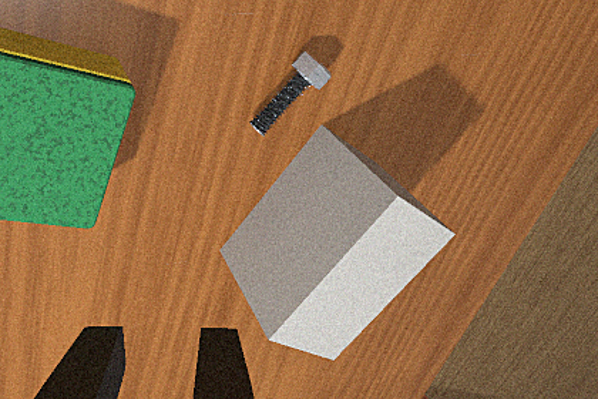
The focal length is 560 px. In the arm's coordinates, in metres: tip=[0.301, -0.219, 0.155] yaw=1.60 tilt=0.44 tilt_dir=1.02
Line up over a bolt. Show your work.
Bolt: at (294, 89)
Going straight down, the gripper lands at: (48, 14)
Offset right in the image ≈ 0.113 m
Offset up in the image ≈ -0.046 m
Image right, in the arm's axes = (cos(yaw), sin(yaw)) = (cos(1.60), sin(1.60)) = (-0.029, 1.000)
Image up, in the arm's axes = (-sin(yaw), cos(yaw)) = (-1.000, -0.029)
Move = offset right × image right + offset up × image up = 0.113 × (-0.029, 1.000) + (-0.046) × (-1.000, -0.029) = (0.043, 0.114) m
New position = tip + move = (0.301, -0.219) + (0.043, 0.114) = (0.344, -0.105) m
Distance to move = √(0.043² + 0.114²) = 0.122 m
Lined up to begin with (within 0.02 m)? 0.122 ≥ 0.02, so no
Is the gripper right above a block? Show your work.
Block: at (329, 247)
Going straight down, the gripper lands at: (48, 14)
Offset right in the image ≈ 0.112 m
Offset up in the image ≈ -0.110 m
Image right, in the arm's axes = (cos(yaw), sin(yaw)) = (cos(1.60), sin(1.60)) = (-0.029, 1.000)
Image up, in the arm's axes = (-sin(yaw), cos(yaw)) = (-1.000, -0.029)
Move = offset right × image right + offset up × image up = 0.112 × (-0.029, 1.000) + (-0.110) × (-1.000, -0.029) = (0.107, 0.115) m
New position = tip + move = (0.301, -0.219) + (0.107, 0.115) = (0.408, -0.104) m
Distance to move = √(0.107² + 0.115²) = 0.157 m
Lined up (within 0.02 m)? 0.157 ≥ 0.02, so no
